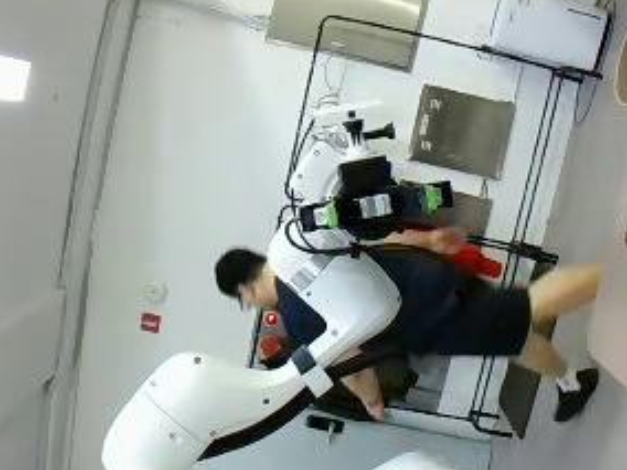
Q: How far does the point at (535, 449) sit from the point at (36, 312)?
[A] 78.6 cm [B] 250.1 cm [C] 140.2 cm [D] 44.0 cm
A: B
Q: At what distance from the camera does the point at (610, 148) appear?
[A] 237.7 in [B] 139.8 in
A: B
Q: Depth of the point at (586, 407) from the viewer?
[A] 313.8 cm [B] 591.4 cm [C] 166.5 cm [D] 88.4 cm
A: A
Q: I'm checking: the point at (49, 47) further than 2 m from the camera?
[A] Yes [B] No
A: A
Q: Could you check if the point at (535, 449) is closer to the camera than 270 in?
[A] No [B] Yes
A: B
